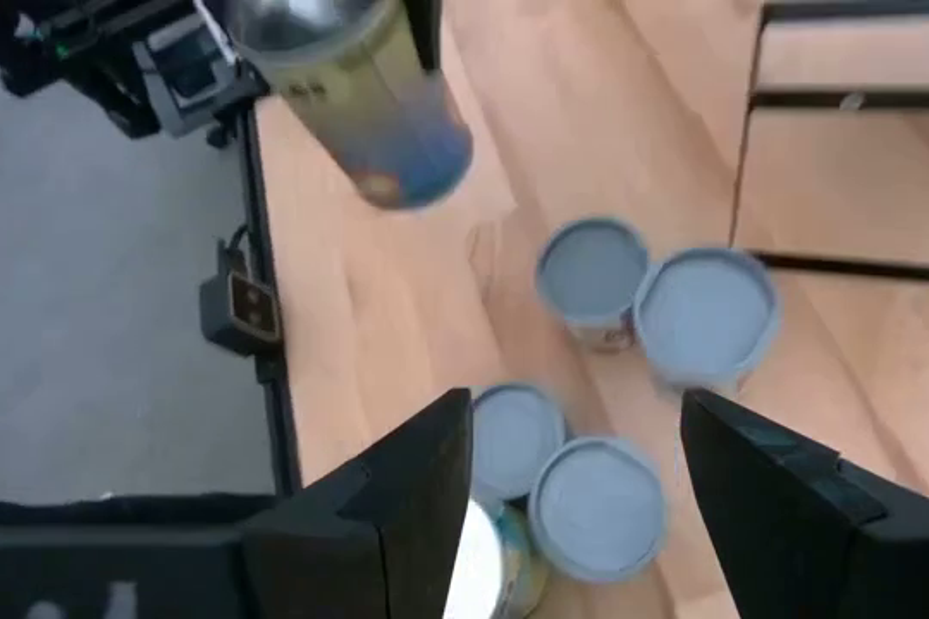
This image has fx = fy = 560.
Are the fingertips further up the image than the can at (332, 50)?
No
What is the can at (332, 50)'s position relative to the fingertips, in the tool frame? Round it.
Left by 8 centimeters; up by 7 centimeters; forward by 12 centimeters
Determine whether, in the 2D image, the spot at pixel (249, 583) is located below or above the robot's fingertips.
Below
